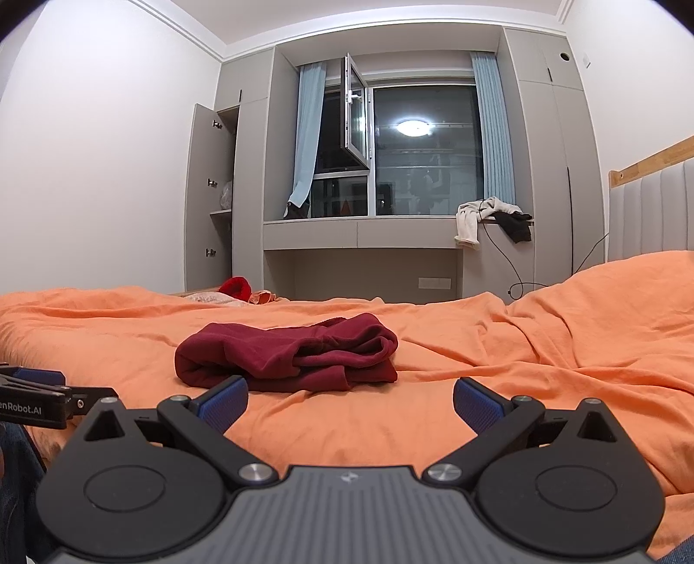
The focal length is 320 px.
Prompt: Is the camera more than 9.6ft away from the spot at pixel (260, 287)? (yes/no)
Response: no

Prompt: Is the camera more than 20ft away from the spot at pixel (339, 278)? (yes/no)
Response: no

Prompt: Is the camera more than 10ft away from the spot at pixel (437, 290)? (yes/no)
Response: no

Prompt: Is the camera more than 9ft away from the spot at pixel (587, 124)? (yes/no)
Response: no

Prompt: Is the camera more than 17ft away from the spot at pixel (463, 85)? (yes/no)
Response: no

